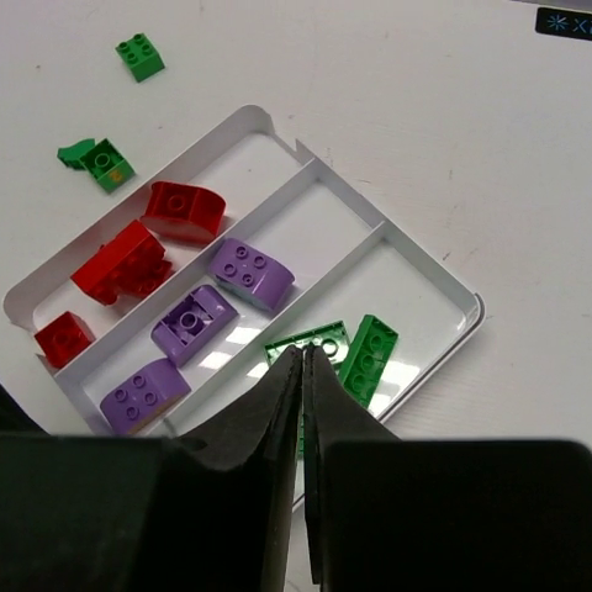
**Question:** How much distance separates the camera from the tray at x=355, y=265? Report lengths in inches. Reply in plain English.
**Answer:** In this image, the depth of the tray at x=355, y=265 is roughly 15.6 inches.

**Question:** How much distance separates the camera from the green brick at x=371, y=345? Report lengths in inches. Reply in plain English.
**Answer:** In this image, the depth of the green brick at x=371, y=345 is roughly 14.1 inches.

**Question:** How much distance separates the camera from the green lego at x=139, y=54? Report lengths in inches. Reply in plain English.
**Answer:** In this image, the depth of the green lego at x=139, y=54 is roughly 17.9 inches.

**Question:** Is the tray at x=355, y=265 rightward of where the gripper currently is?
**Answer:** yes

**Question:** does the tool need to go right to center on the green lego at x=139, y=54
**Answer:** no

